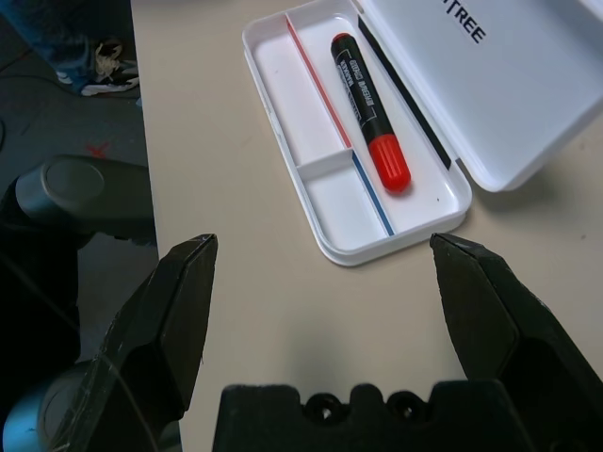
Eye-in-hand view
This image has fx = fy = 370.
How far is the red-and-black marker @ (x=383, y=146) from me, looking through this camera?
Approximately 0.216 metres.
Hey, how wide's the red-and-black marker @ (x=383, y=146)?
The red-and-black marker @ (x=383, y=146): about 0.017 metres.
